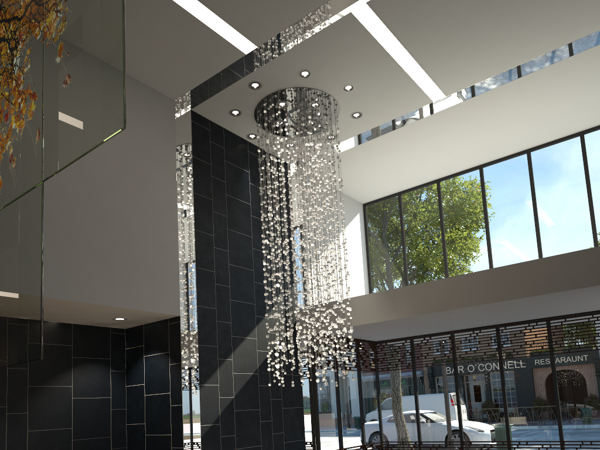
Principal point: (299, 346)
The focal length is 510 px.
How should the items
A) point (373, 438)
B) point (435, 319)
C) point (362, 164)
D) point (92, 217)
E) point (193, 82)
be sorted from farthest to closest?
point (373, 438), point (362, 164), point (435, 319), point (193, 82), point (92, 217)

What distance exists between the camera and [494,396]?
936 cm

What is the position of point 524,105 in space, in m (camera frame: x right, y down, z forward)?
(3.49, -3.74, 7.86)

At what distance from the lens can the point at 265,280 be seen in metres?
7.28

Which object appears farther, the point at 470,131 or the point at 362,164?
the point at 362,164

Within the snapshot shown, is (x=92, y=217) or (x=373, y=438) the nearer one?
(x=92, y=217)

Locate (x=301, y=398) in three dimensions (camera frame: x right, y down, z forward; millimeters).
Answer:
(25, 908, 8765)

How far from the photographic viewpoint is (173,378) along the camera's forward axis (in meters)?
6.87

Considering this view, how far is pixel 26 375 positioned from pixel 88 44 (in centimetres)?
587

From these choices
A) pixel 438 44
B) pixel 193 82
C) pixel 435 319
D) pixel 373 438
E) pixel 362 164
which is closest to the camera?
pixel 438 44

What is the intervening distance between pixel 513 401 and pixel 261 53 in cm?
698

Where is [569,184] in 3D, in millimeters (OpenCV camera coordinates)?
(4692, -2815, 8805)

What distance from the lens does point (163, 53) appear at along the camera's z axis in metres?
6.28

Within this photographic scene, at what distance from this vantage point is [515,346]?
30.1 feet

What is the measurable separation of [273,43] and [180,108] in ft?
5.95

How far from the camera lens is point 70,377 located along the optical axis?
271 inches

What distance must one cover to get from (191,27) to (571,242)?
6868mm

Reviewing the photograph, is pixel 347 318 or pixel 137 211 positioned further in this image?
pixel 347 318

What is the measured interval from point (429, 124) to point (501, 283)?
9.94 feet

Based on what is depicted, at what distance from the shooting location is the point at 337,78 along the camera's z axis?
22.8ft

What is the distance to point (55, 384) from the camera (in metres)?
6.72

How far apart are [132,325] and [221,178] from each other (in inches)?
104

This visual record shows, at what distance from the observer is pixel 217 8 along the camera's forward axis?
5.64 metres
